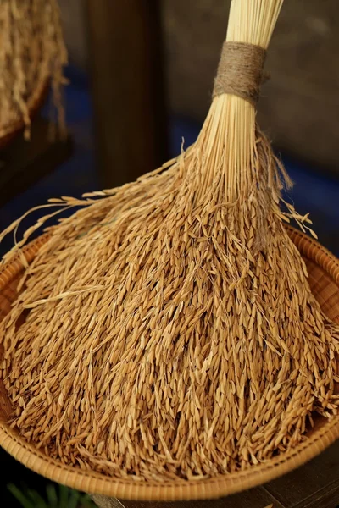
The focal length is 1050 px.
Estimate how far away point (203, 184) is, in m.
0.80
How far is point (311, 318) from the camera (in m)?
0.80
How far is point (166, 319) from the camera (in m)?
0.76
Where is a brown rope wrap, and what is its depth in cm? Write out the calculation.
Position in the image: (241, 71)
Edges: (237, 95), (244, 42)
Apparent size = √((244 − 237)² + (95 − 42)²) = 53 px
True size ≈ 4.0 cm
Depth = focal length × true size ÷ apparent size = 1050 × 4.0 ÷ 53 = 79.2 cm
